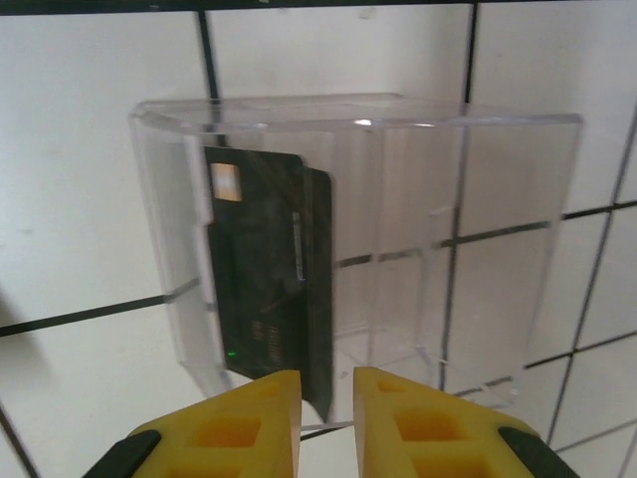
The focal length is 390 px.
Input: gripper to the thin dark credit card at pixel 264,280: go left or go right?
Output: left
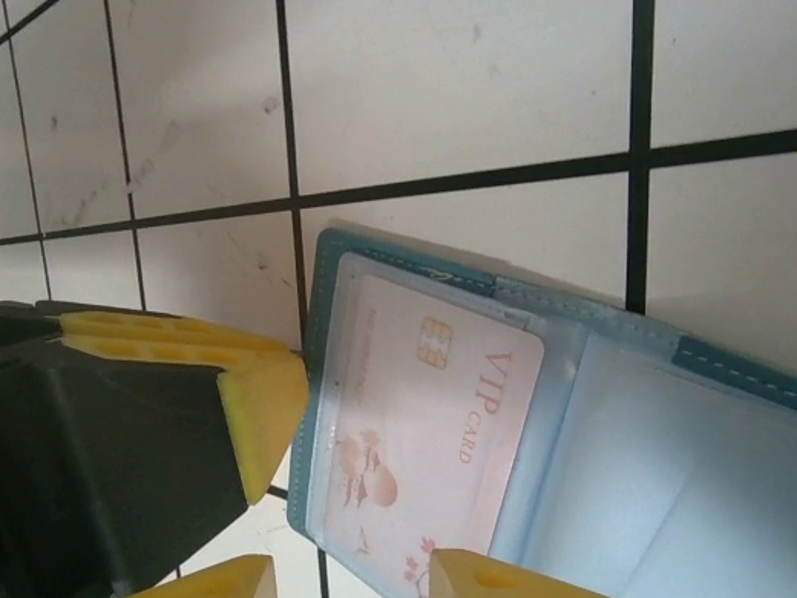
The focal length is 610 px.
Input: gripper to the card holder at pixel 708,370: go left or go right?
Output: right
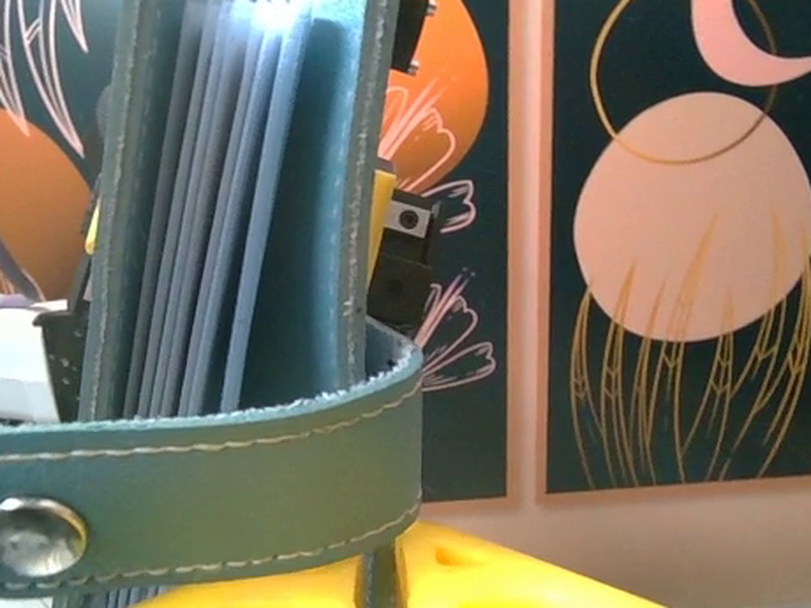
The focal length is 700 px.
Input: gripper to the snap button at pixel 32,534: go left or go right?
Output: left
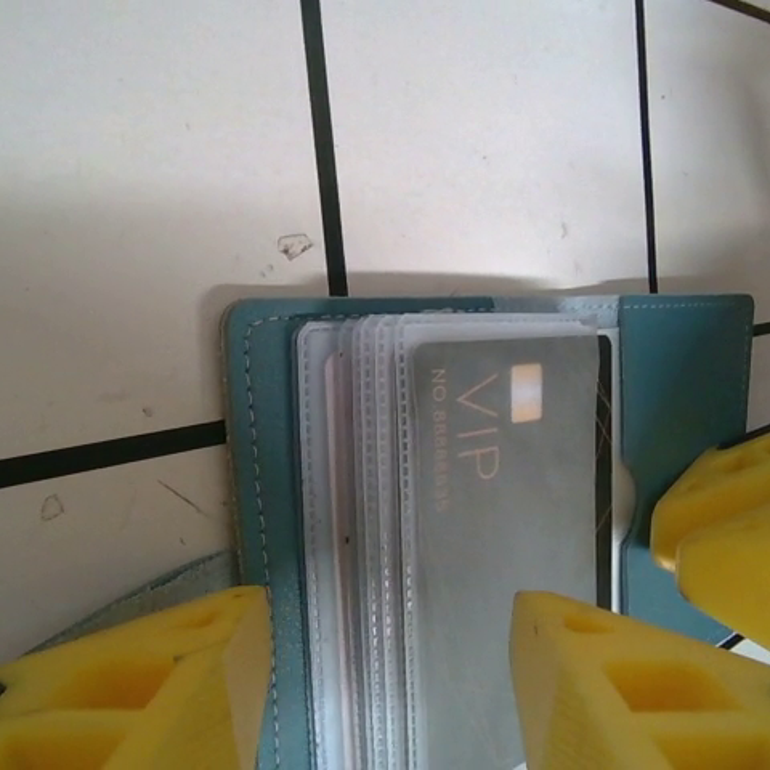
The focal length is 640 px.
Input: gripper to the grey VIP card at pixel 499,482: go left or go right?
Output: right
